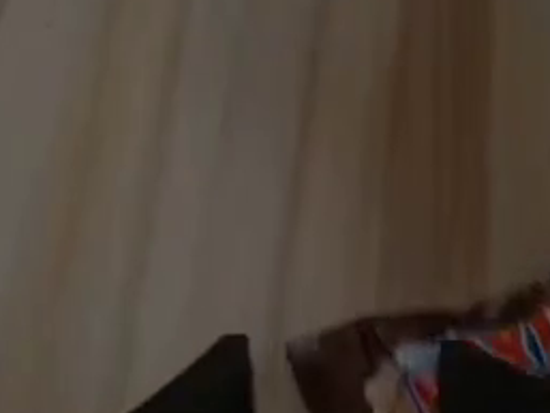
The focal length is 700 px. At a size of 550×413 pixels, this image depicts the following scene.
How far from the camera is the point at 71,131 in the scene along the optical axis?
0.19m

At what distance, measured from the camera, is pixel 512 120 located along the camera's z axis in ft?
0.63

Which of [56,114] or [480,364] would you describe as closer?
[480,364]

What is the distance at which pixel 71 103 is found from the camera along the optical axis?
197 millimetres

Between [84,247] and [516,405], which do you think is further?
[84,247]

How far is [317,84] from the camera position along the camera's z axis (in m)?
0.20

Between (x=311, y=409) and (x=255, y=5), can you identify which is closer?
(x=311, y=409)

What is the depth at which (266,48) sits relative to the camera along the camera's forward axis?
203 millimetres

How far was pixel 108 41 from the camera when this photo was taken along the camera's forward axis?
8.10 inches

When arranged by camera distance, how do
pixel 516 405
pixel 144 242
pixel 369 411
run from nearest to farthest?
pixel 516 405, pixel 369 411, pixel 144 242

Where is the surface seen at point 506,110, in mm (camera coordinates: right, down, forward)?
(64, -26, 192)

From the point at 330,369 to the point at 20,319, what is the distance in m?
0.08

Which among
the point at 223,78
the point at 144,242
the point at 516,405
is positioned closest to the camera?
the point at 516,405

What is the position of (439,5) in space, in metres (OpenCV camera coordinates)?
(0.049, -0.059, 0.208)

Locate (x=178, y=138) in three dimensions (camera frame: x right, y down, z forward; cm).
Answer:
(-2.6, -1.8, 19.1)

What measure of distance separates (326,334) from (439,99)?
0.07 m

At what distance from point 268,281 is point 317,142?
0.137ft

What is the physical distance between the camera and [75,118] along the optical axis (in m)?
0.20

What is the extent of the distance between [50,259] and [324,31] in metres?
0.10

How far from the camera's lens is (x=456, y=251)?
175 millimetres

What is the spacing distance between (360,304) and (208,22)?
0.10 meters

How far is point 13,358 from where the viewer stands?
0.547ft
